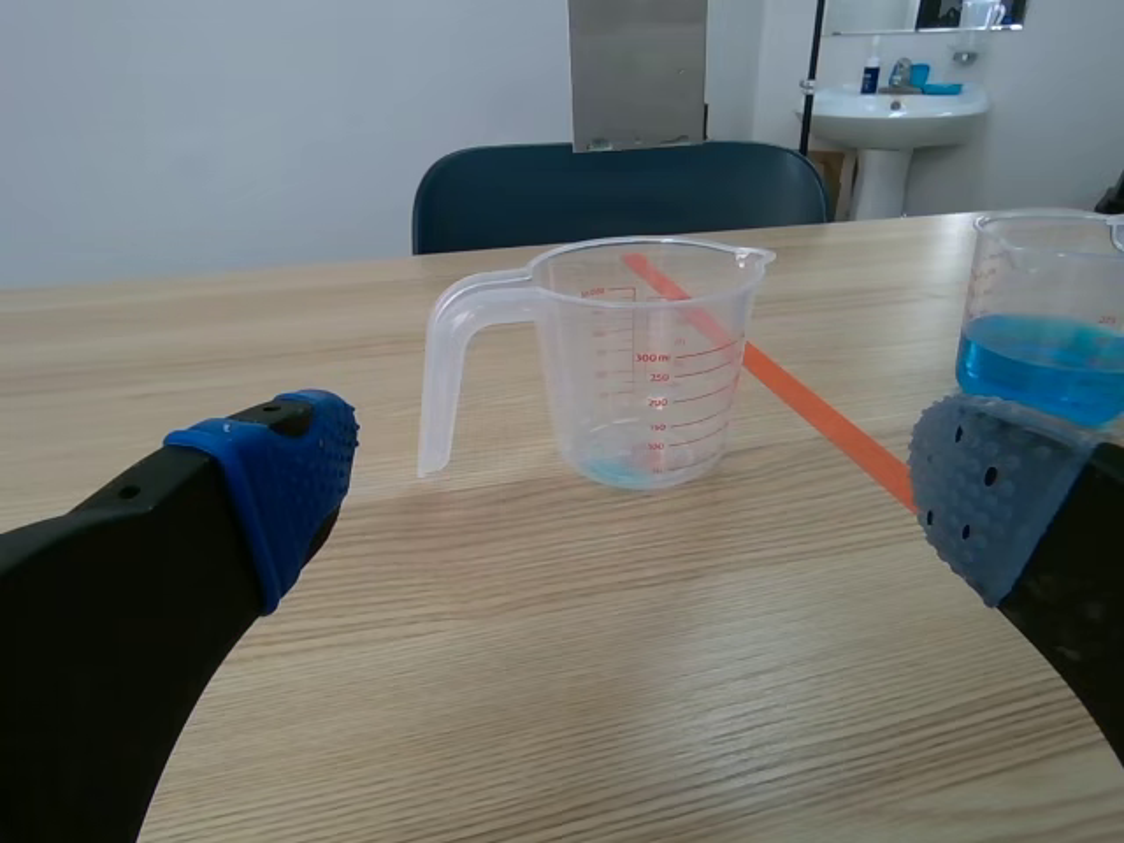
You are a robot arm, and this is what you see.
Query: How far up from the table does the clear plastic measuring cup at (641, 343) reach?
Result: Roughly 8.8 cm.
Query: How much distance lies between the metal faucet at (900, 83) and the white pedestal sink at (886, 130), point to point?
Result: Roughly 16.5 cm.
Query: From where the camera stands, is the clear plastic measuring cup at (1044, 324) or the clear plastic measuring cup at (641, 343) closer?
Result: The clear plastic measuring cup at (641, 343).
